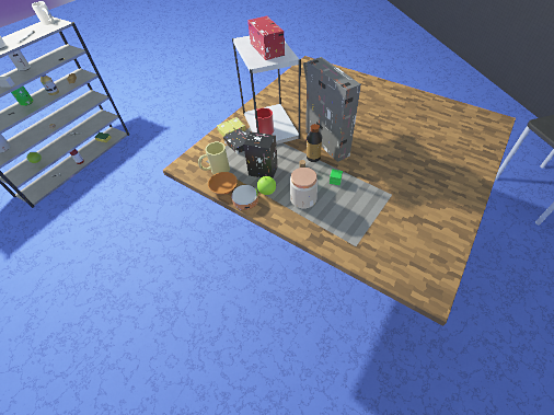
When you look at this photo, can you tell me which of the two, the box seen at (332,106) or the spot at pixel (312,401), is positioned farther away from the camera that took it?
spot at pixel (312,401)
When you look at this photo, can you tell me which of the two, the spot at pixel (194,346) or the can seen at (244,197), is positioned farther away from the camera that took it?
spot at pixel (194,346)
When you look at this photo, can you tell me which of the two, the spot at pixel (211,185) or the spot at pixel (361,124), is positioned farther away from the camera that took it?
spot at pixel (361,124)
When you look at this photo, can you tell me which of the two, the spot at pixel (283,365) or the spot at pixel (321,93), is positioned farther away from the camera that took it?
spot at pixel (283,365)
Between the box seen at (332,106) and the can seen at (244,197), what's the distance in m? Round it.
0.4
